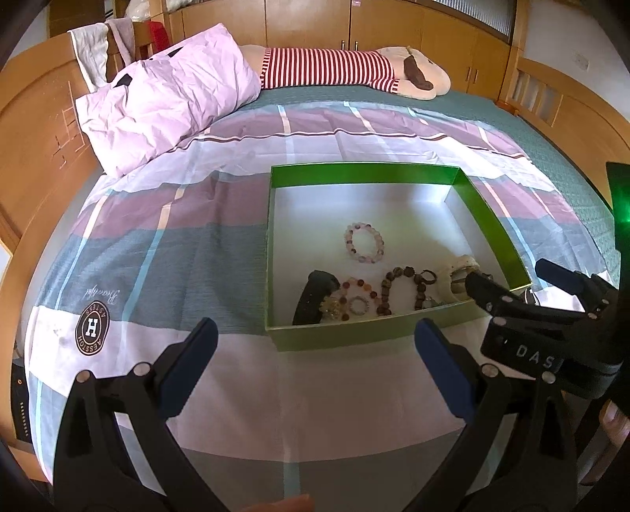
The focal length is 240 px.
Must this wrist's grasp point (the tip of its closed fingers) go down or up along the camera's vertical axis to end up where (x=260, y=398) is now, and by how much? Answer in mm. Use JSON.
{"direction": "down", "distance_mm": 104}

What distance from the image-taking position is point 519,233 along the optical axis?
1.057ft

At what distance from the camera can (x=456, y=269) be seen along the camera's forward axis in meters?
0.239

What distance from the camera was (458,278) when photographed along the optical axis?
234 millimetres

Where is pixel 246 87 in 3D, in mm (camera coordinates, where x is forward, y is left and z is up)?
(580, 203, 484)

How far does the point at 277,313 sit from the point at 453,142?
557mm

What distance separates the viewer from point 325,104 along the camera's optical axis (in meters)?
0.611

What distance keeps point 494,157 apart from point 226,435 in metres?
0.784

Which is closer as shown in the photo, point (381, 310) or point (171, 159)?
point (381, 310)

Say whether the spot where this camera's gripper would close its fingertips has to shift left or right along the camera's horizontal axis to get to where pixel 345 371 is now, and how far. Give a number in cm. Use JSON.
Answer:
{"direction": "right", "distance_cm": 2.9}

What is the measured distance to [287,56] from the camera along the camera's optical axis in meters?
0.697

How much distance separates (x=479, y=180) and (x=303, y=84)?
721mm

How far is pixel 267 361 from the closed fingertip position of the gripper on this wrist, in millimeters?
121

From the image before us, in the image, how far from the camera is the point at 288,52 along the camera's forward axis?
70.1 cm

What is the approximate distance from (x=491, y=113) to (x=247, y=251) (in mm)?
1290

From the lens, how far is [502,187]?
40.2cm

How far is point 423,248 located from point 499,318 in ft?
0.734

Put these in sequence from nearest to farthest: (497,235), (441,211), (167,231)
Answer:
(497,235)
(167,231)
(441,211)

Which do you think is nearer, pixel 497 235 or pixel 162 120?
pixel 497 235

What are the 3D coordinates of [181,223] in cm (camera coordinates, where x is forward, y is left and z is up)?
(32.7, 20.3, 4.1)

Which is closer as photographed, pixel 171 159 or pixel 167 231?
pixel 167 231

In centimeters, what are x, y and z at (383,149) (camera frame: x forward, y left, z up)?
(46.3, -14.3, 21.3)

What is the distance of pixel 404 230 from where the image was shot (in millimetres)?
318

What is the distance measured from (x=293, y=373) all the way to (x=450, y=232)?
0.934ft

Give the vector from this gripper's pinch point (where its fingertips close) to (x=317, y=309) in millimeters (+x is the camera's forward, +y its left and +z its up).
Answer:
(68, -3, -14)

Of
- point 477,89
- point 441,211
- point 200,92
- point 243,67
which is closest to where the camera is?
point 441,211

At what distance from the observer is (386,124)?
1.778 ft
